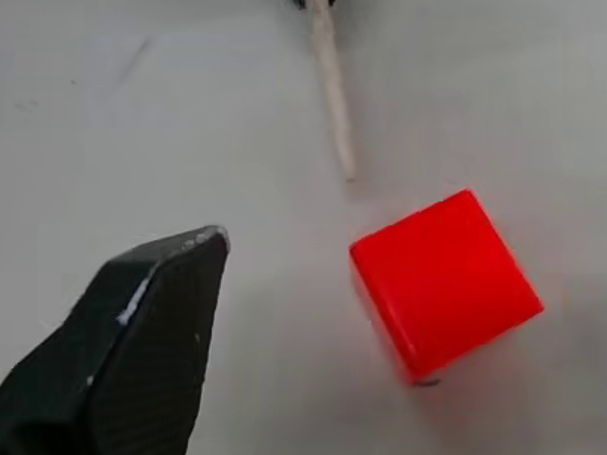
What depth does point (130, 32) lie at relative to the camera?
16.7 cm

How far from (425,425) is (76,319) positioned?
0.243 feet

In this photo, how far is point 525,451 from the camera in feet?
0.351

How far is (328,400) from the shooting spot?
11.8 cm

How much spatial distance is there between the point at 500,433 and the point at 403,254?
0.129 feet

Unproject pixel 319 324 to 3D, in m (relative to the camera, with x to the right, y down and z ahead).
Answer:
(0.004, 0.021, 0.127)

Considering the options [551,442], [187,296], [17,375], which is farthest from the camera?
[551,442]

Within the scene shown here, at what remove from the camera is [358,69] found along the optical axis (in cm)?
15.5

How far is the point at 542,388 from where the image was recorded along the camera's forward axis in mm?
111

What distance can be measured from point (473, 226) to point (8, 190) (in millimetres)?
115

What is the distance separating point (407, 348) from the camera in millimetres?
104

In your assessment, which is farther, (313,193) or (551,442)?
(313,193)

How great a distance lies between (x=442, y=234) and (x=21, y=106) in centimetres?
11.8

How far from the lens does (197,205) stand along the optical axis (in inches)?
5.71

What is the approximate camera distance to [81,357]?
6.4 centimetres

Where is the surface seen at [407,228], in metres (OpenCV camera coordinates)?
(0.021, 0.000, 0.114)

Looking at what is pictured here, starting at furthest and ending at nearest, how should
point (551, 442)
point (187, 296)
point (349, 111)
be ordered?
point (349, 111) > point (551, 442) > point (187, 296)

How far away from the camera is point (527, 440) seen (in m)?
0.108

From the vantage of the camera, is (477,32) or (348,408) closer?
(348,408)

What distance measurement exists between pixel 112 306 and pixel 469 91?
114 mm

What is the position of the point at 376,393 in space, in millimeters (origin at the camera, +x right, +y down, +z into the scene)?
(15, 33, 120)

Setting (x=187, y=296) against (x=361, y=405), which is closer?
(x=187, y=296)

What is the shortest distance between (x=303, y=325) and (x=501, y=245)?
45 mm
